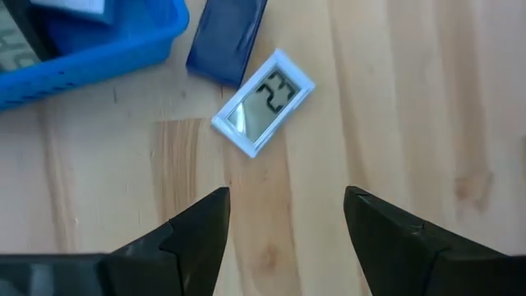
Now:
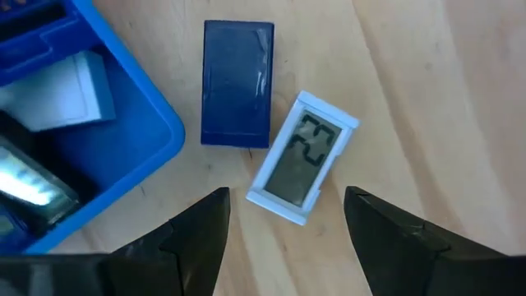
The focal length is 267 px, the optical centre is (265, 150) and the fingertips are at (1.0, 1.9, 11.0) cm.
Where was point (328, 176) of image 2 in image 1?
[282, 125]
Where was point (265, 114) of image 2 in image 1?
[243, 61]
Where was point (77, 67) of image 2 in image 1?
out of view
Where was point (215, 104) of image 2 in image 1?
[206, 39]
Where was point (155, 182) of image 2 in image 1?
[128, 90]
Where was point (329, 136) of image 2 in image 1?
[291, 92]
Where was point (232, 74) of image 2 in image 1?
[226, 19]
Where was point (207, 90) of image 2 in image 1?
[202, 26]
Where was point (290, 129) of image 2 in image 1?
[260, 77]
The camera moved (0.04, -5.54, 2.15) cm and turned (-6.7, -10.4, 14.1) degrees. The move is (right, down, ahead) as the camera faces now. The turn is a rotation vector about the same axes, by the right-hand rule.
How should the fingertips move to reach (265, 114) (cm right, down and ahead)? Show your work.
Match in image 1: (243, 61)
Lens distortion: small
Corrected for the turn = (243, 61) rotated by (6.7, 10.4, -14.1) degrees = (265, 28)
Disparity in y = 28 − 114 = -86 px
Pixels from centre = 28 − 150 = -122 px
Depth = (focal length × move down − pixels from centre × move ahead) ÷ disparity = (267 × (-5.54) − (-122) × 2.15) ÷ (-86) = (-1479.18 − (-262.3)) ÷ (-86) = -1216.88 ÷ (-86) = 14.1 cm
Right of the camera = (x − centre x) × depth ÷ focal length = (265 − 265) × 14.1 ÷ 267 = 0.0 cm
Down from the camera = (y − centre y) × depth ÷ focal length = (114 − 150) × 14.1 ÷ 267 = -1.9 cm
From the fingertips = (right, down, depth) − fingertips = (0.0, -1.9, 14.1) − (1.0, 1.9, 11.0) = (-1.0, -3.8, 3.1) cm
Would closing now pinch that exact spot? no
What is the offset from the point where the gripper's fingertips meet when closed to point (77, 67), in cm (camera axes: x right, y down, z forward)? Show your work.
Match in image 1: out of view, so can't triangulate
Estimated depth ≈ 12.6 cm
Right of the camera ≈ -9.0 cm
Down from the camera ≈ -4.0 cm
From the fingertips = (right, down, depth) − fingertips = (-9.0, -4.0, 12.6) − (1.0, 1.9, 11.0) = (-10.0, -5.9, 1.6) cm
Would closing now pinch that exact spot? no
